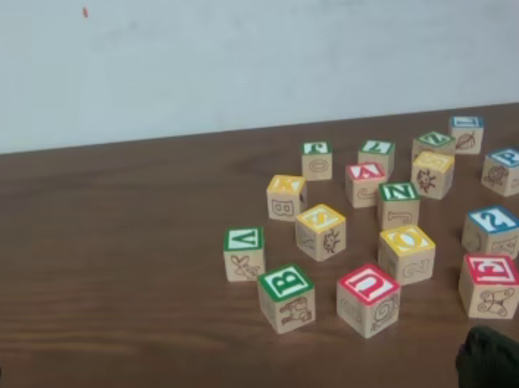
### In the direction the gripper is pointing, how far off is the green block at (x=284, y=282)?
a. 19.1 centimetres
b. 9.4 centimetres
a

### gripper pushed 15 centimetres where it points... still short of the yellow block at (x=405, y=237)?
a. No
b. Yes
b

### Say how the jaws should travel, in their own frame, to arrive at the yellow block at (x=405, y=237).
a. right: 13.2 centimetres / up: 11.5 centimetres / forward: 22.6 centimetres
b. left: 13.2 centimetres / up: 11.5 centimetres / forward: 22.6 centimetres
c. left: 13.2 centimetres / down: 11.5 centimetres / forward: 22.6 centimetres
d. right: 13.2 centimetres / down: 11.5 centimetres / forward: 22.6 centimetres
d

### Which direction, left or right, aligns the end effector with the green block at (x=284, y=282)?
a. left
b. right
b

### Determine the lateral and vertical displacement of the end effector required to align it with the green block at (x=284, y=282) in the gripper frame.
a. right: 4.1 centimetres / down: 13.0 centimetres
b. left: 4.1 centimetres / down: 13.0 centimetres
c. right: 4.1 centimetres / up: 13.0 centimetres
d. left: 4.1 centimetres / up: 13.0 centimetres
a

